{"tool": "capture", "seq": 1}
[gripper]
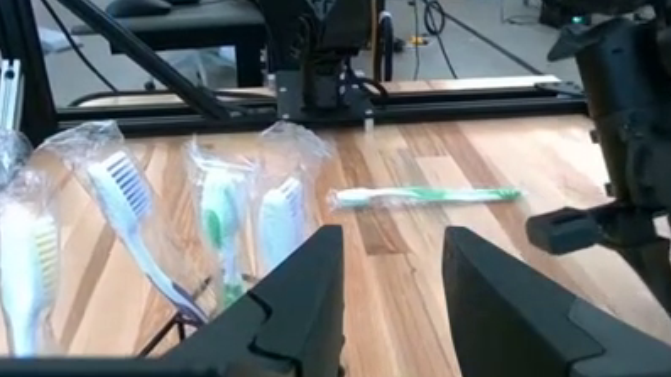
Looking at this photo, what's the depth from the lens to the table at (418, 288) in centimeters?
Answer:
44.0cm
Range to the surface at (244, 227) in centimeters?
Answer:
19.5cm
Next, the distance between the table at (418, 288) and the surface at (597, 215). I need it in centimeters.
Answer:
14.4cm
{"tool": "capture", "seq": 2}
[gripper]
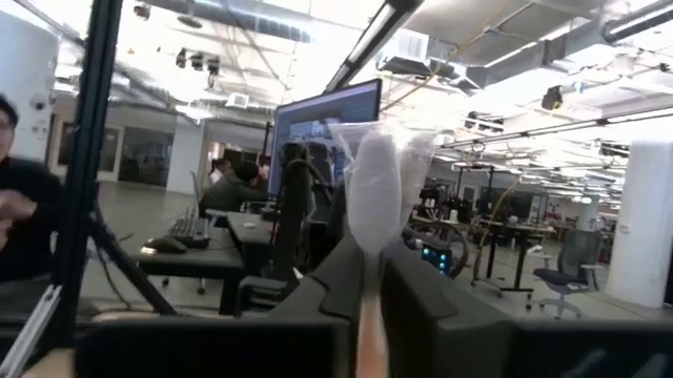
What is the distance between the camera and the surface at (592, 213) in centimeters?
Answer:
523.5cm
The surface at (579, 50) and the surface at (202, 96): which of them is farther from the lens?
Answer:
the surface at (202, 96)
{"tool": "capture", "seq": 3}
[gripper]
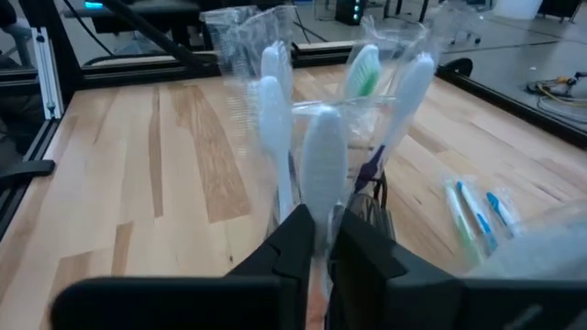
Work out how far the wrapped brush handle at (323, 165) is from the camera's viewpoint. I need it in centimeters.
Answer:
9.0cm
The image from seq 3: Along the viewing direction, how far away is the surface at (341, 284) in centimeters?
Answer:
8.9cm
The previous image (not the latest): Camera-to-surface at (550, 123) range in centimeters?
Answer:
520.2cm
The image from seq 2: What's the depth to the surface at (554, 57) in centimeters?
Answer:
359.6cm
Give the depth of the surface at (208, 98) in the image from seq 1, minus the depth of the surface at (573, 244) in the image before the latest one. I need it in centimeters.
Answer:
-319.3cm
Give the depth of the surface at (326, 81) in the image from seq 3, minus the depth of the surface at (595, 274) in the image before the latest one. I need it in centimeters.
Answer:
-317.0cm
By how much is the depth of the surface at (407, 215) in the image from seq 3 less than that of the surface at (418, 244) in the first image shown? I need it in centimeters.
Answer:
17.2cm
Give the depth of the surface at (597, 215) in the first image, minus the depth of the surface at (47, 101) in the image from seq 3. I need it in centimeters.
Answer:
-8.8cm
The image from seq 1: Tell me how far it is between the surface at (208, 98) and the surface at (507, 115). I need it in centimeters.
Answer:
40.9cm
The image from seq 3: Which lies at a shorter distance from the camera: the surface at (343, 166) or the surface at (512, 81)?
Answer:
the surface at (343, 166)
